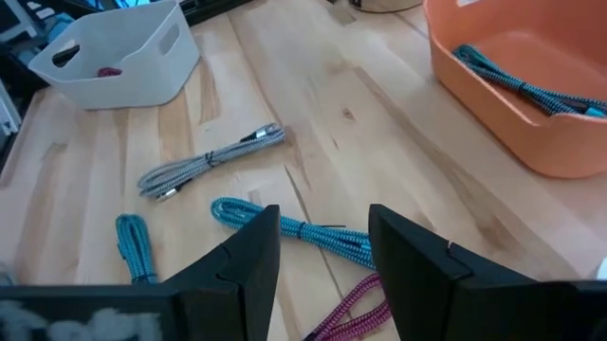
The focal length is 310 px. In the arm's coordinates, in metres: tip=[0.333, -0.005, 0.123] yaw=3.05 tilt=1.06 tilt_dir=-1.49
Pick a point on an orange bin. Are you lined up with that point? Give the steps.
Orange bin: at (538, 36)
Going straight down, the gripper lands at: (374, 312)
Gap right in the image ≈ 0.207 m
Gap up in the image ≈ 0.253 m
Image right, in the arm's axes = (cos(yaw), sin(yaw)) = (cos(3.05), sin(3.05)) = (-0.996, 0.091)
Image up, in the arm's axes = (-sin(yaw), cos(yaw)) = (-0.091, -0.996)
Move = gap right × image right + gap up × image up = 0.207 × (-0.996, 0.091) + 0.253 × (-0.091, -0.996) = (-0.229, -0.233) m
Target = tip + move = (0.333, -0.005) + (-0.229, -0.233) = (0.104, -0.238) m
Length of the move = √((-0.229)² + (-0.233)²) = 0.327 m
Lined up (within 0.02 m)? 0.327 ≥ 0.02, so no
